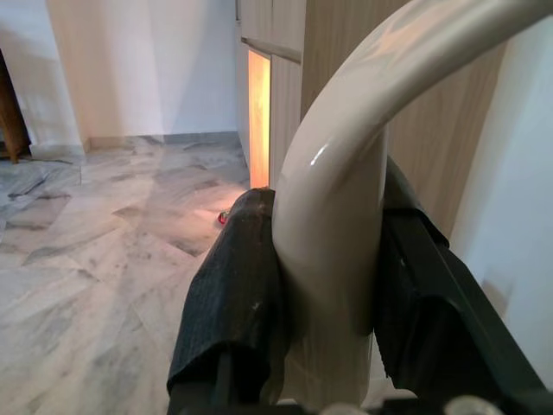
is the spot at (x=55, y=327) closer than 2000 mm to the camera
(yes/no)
Yes.
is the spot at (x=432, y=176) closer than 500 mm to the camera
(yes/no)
No.
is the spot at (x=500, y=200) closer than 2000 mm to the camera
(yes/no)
Yes.
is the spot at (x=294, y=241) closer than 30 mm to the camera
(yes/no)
No.
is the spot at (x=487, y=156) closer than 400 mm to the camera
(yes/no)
No.
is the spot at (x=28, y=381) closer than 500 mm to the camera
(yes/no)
No.
